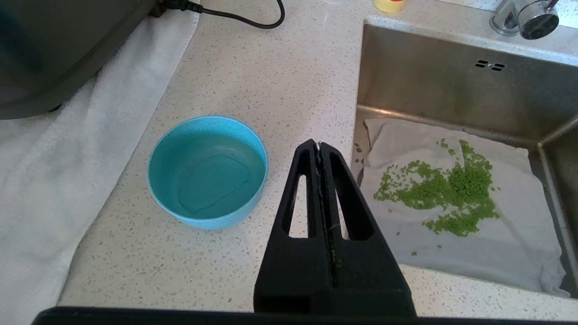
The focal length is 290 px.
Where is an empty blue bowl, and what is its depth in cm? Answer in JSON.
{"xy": [207, 171], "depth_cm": 31.4}
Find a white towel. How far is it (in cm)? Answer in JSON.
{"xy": [68, 158], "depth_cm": 31.3}
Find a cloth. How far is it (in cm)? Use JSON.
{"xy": [421, 241], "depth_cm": 51.5}
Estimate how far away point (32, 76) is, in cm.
25.6
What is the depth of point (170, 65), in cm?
39.3
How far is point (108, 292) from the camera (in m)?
0.276
